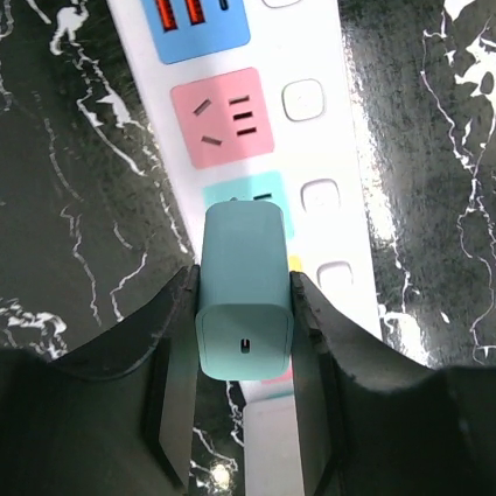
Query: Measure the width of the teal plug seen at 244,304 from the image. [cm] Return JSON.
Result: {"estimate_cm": 2.5}
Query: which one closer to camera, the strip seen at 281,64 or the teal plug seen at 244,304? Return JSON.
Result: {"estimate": "teal plug"}
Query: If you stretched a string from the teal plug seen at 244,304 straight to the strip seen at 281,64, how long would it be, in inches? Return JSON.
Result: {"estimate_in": 3.6}
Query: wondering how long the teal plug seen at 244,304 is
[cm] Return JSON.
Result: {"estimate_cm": 5.6}
